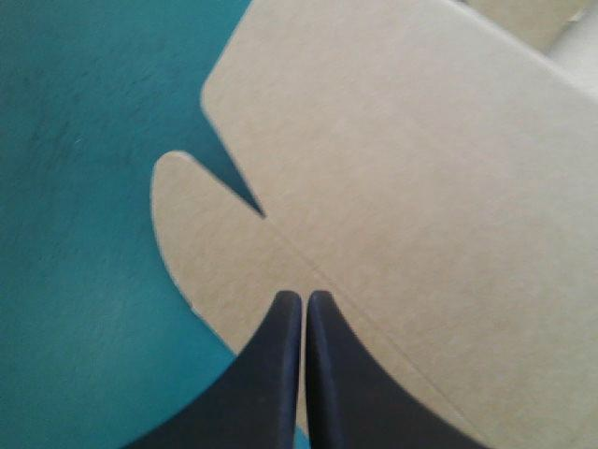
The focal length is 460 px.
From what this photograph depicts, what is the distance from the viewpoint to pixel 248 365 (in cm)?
8.3

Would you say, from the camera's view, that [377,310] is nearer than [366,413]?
No

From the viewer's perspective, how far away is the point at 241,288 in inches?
13.59

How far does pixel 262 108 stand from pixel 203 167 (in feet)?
0.30

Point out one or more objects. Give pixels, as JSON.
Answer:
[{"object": "short slit", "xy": [249, 205]}]

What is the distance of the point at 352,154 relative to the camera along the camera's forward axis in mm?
292

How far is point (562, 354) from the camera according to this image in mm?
249

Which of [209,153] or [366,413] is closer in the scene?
[366,413]

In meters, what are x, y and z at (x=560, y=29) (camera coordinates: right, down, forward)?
(0.189, -0.125, 0.336)

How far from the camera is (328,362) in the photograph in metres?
0.08

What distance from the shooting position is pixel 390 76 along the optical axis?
0.28 meters

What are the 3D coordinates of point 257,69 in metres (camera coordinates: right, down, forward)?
(-0.028, -0.091, 0.316)

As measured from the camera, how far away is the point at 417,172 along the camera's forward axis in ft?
0.90

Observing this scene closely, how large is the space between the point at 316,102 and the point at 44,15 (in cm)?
32.2

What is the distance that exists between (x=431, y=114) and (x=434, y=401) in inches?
6.75

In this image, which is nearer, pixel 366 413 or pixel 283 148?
pixel 366 413

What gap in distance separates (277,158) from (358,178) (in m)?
0.06

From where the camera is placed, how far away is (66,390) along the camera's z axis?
373mm
